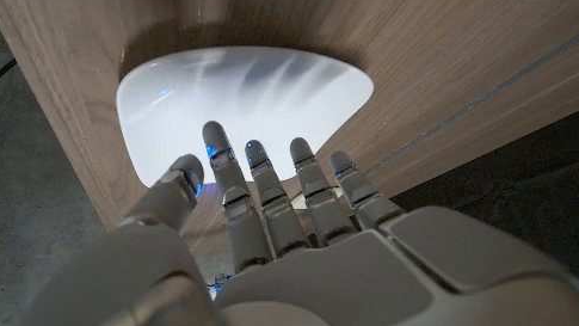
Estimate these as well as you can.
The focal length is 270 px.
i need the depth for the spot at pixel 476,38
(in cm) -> 27 cm.
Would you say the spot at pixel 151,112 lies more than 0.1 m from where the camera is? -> Yes.
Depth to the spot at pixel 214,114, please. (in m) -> 0.23 m.
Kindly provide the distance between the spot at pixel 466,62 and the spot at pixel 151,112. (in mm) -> 308 mm.
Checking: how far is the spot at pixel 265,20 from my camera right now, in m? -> 0.19 m.
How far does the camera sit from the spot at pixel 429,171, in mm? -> 642 mm.
